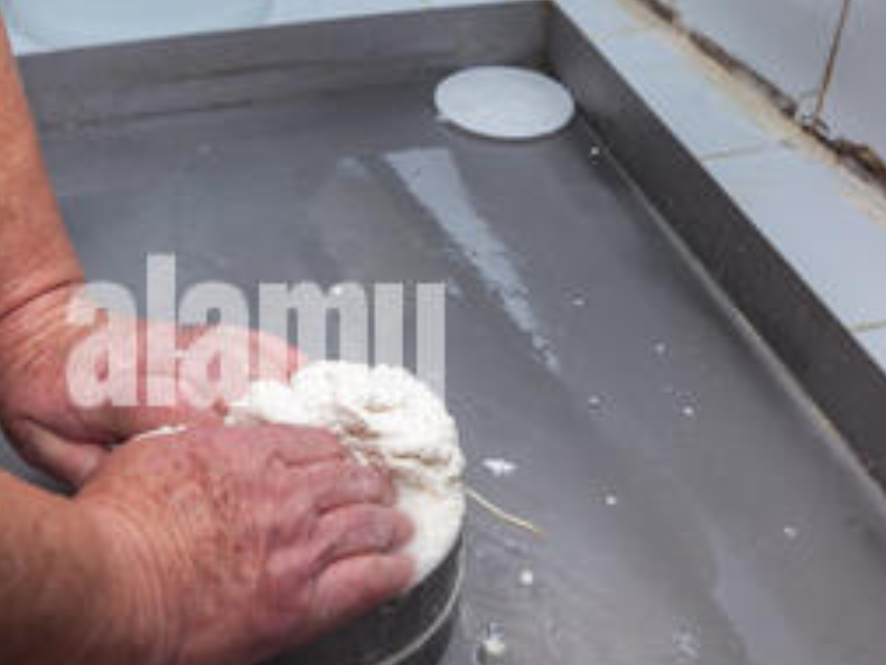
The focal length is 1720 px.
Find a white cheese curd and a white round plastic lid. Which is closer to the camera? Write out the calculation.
White cheese curd: pixel (379, 439), depth ≈ 92.5 cm
White round plastic lid: pixel (506, 103), depth ≈ 130.5 cm
Depths: 92.5 < 130.5
Answer: white cheese curd
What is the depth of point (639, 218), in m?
1.196
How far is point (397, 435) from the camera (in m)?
0.923
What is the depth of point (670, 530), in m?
0.982
